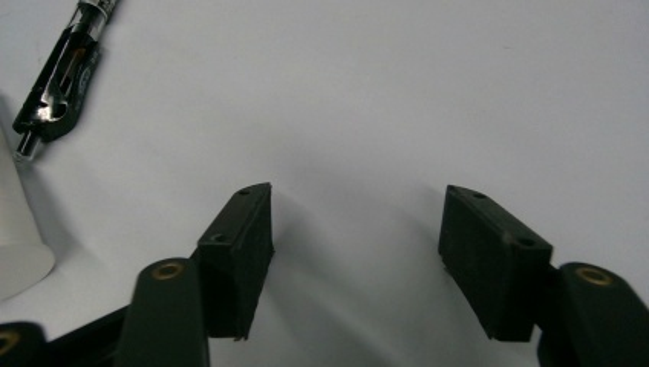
Input: does the spot at [224, 294] sit further than 0.03 m away from the lens
True or false?
Output: true
Input: Please report the distance between the lens and the spot at [228, 19]. (Unit: metres) Number only.
Output: 0.157
Input: Guess how far the spot at [106, 191] is from the lens. (Unit: metres) Number only.
Output: 0.116
Input: What is the direct line distance between the spot at [228, 19] and the spot at [447, 311]? (Unit: metres) Number only.
Output: 0.153
Input: How far does the camera sit from the spot at [447, 311]? (Unit: metres) Number only.
Output: 0.099
